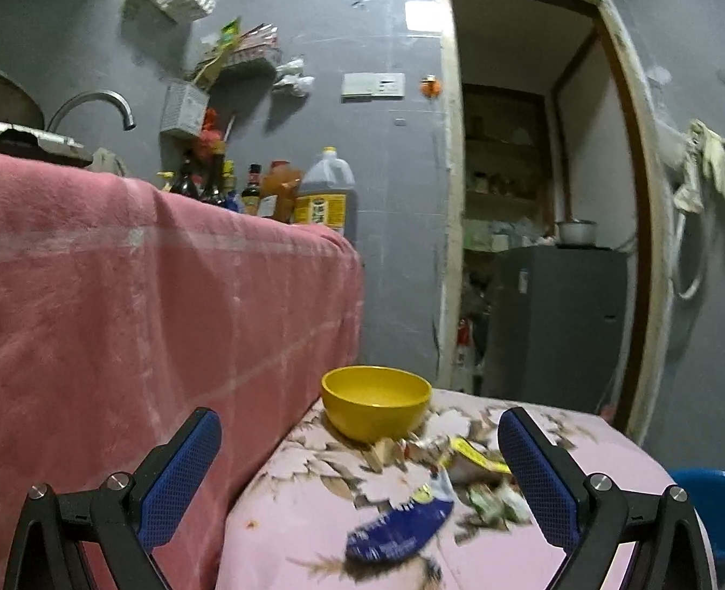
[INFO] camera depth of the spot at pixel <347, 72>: 81.0cm.
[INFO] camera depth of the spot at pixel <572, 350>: 109.9cm.
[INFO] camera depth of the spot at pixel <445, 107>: 78.4cm.
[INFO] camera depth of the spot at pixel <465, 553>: 17.8cm.
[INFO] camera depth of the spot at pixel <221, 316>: 20.8cm.
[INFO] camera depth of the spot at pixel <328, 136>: 83.0cm.
